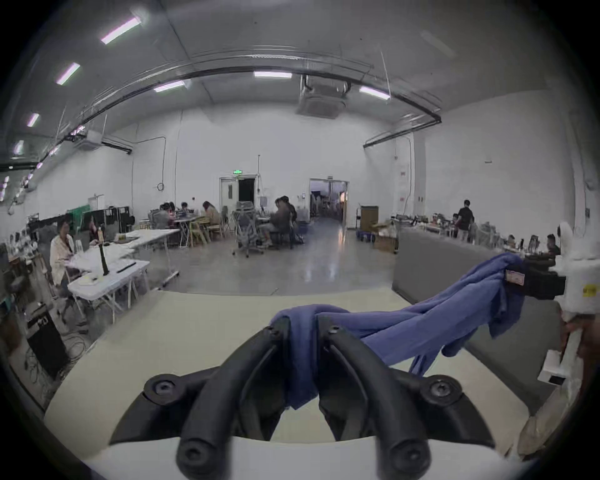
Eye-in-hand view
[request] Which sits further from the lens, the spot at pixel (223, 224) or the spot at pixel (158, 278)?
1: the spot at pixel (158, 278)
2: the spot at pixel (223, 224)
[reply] 2
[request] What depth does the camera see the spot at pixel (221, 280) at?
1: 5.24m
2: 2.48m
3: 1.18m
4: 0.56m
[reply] 2
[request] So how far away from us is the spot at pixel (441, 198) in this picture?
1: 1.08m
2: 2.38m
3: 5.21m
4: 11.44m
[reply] 3
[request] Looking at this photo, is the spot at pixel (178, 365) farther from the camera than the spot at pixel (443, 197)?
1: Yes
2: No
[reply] 2
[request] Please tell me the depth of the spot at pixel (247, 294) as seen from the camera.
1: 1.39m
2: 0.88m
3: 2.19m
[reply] 3
